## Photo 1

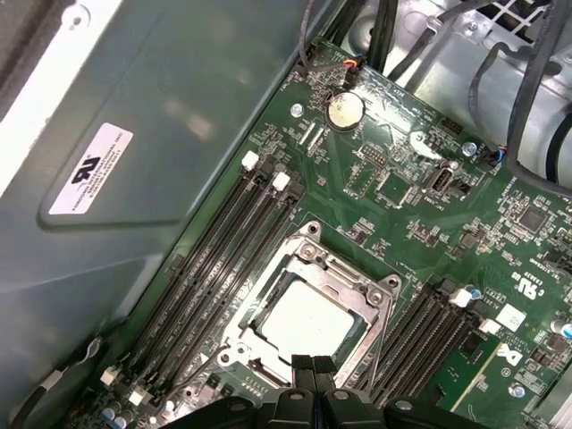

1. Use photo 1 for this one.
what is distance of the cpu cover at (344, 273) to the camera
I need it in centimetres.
20.1
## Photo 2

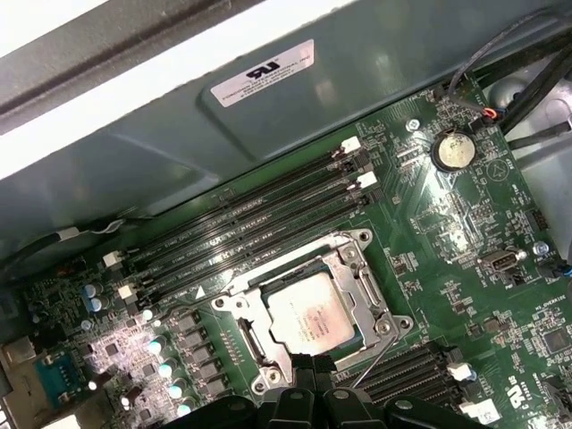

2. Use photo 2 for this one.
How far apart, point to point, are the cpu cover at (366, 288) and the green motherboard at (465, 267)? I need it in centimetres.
5.9
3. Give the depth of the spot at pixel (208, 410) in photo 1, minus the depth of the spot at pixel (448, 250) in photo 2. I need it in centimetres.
-10.9
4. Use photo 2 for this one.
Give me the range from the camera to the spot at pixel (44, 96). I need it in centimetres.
6.1
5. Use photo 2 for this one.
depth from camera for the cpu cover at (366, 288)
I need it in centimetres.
19.9
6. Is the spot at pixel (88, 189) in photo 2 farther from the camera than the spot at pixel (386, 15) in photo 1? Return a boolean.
False
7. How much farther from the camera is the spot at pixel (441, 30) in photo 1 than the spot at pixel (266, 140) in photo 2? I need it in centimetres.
4.6
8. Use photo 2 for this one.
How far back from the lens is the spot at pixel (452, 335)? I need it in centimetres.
20.4
